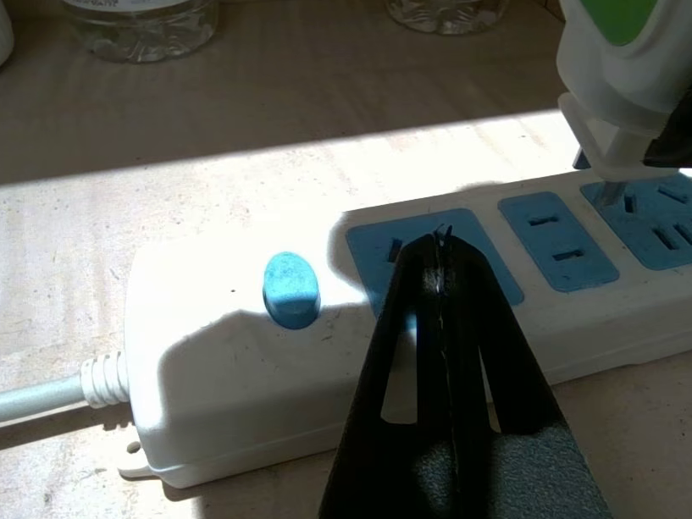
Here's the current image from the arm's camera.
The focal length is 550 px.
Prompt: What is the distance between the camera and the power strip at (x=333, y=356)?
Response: Depth: 4.2 inches.

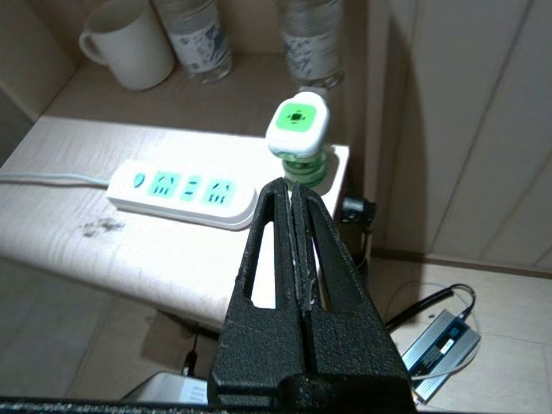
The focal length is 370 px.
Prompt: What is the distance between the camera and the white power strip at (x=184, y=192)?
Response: Depth: 15.7 inches.

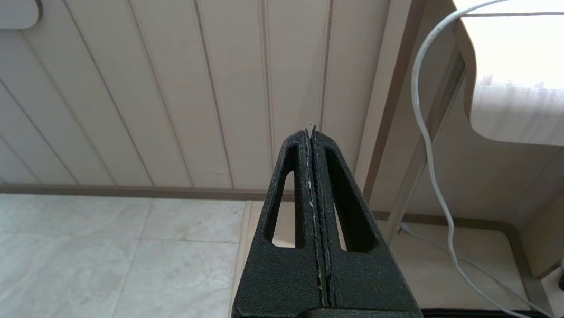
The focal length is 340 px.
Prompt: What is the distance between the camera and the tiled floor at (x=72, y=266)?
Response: Depth: 33.5 inches.

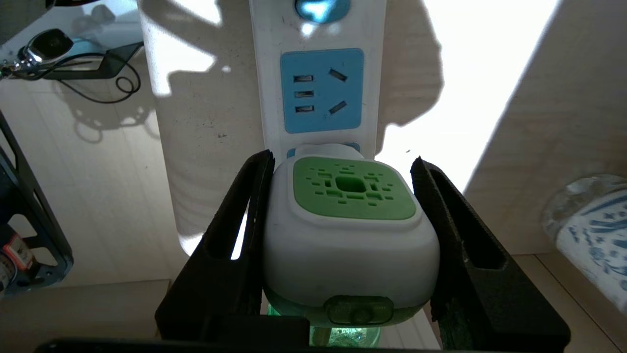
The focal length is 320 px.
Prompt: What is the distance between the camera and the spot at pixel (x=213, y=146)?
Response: Depth: 7.1 inches.

